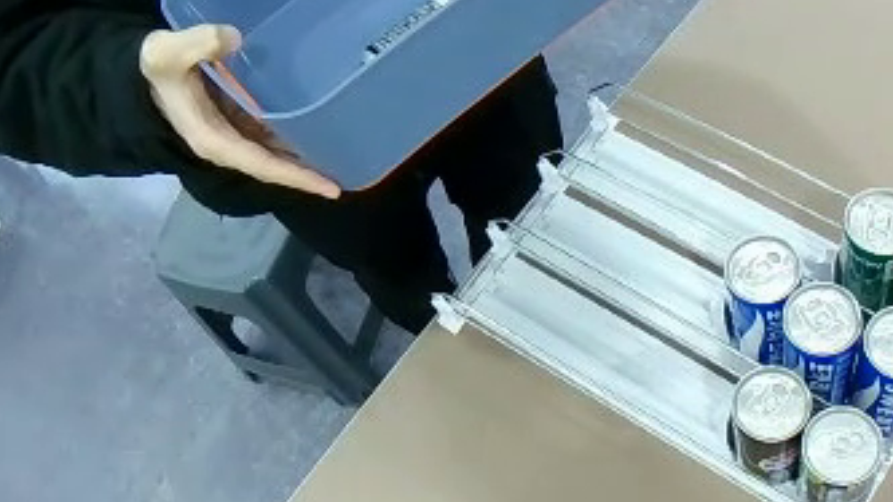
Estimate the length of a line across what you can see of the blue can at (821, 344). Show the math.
True size ≈ 4.9 cm
Endpoints: (784, 344), (859, 344)
Apparent size = 859 - 784 = 75 px
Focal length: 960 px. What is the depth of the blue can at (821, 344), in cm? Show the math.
Distance from the camera = focal length × true size / apparent size = 960 × 4.9 / 75 = 62.7 cm
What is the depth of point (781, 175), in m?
0.80
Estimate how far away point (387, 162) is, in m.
0.60
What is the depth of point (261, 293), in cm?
146.6
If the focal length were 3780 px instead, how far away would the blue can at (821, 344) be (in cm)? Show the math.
Distance from the camera = focal length × true size / apparent size = 3780 × 4.9 / 75 = 247.0 cm
